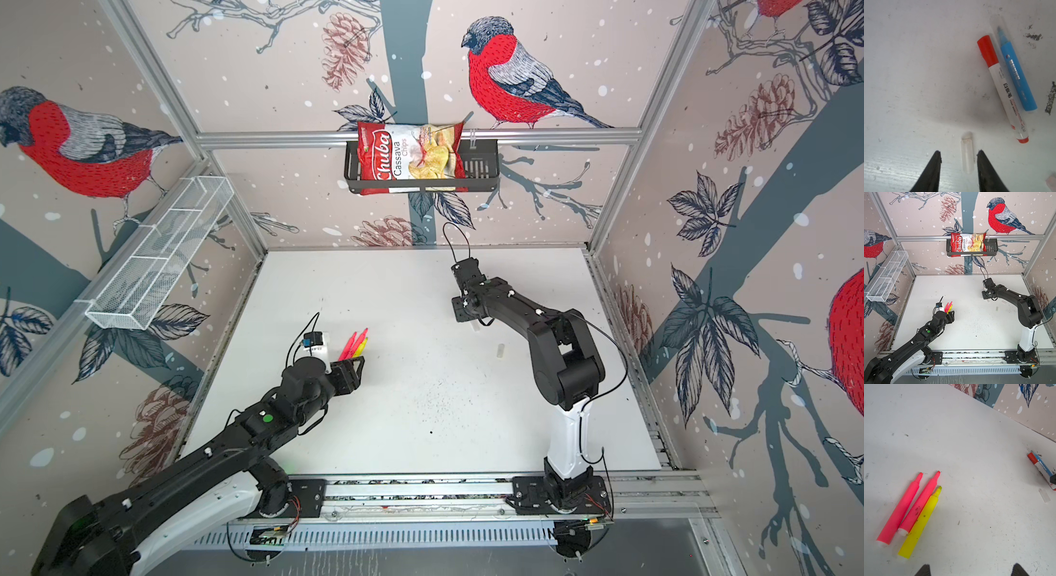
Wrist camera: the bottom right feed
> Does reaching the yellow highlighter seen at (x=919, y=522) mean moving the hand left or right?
left
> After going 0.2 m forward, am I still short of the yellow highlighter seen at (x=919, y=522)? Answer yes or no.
no
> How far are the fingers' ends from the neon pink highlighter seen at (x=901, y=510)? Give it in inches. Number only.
5.3
